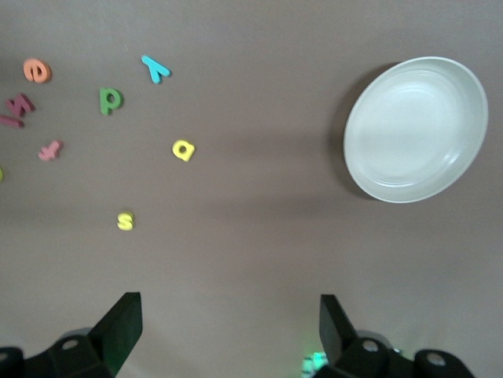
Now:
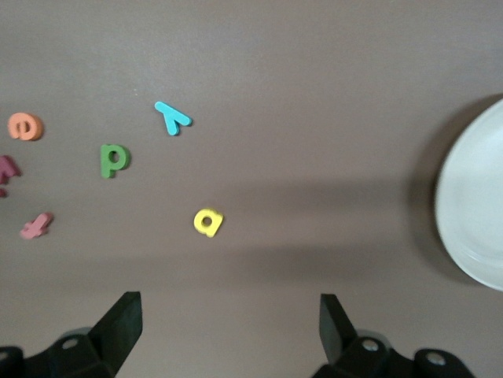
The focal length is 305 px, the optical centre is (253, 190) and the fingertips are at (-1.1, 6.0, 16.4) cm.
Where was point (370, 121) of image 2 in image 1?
[302, 79]
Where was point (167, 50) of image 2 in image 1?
[149, 13]
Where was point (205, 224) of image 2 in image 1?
[181, 151]
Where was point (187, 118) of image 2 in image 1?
[167, 70]
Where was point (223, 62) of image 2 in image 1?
[194, 26]
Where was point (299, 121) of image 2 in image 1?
[251, 76]
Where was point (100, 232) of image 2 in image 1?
[101, 157]
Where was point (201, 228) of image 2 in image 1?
[178, 154]
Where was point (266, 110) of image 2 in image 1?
[226, 66]
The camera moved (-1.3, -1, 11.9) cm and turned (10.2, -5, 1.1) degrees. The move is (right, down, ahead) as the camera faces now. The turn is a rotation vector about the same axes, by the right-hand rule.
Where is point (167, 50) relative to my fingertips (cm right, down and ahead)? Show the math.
Match in image 1: (149, 13)
Lens distortion: small
Without the rotation = (149, 13) rotated by (-10.2, 5, -1.1) degrees = (182, 84)
Parallax in y = 84 − 50 = 34 px
Pixels from centre = 84 − 190 = -106 px
Depth = (focal length × move down − pixels from centre × move ahead) ÷ parallax = (305 × (-1) − (-106) × 11.9) ÷ 34 = (-305 − (-1261.4)) ÷ 34 = 956.4 ÷ 34 = 28.1 cm
Right of the camera = (x − centre x) × depth ÷ focal length = (167 − 253) × 28.1 ÷ 305 = -7.9 cm
Down from the camera = (y − centre y) × depth ÷ focal length = (50 − 190) × 28.1 ÷ 305 = -12.9 cm
Offset = (right, down, depth) − fingertips = (-7.9, -12.9, 28.1) − (-1.1, 6.0, 16.4) = (-6.8, -18.9, 11.7) cm
If I closed now, would that point be between the fingertips? no
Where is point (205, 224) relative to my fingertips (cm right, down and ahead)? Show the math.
Match in image 1: (181, 151)
Lens distortion: small
Without the rotation = (181, 151) rotated by (-10.2, 5, -1.1) degrees = (209, 207)
Parallax in y = 207 − 224 = -17 px
Pixels from centre = 207 − 190 = 17 px
Depth = (focal length × move down − pixels from centre × move ahead) ÷ parallax = (305 × (-1) − 17 × 11.9) ÷ (-17) = (-305 − 202.3) ÷ (-17) = -507.3 ÷ (-17) = 29.8 cm
Right of the camera = (x − centre x) × depth ÷ focal length = (205 − 253) × 29.8 ÷ 305 = -4.7 cm
Down from the camera = (y − centre y) × depth ÷ focal length = (224 − 190) × 29.8 ÷ 305 = 3.3 cm
Offset = (right, down, depth) − fingertips = (-4.7, 3.3, 29.8) − (-1.1, 6.0, 16.4) = (-3.6, -2.7, 13.4) cm
If I closed now, would that point be between the fingertips? no
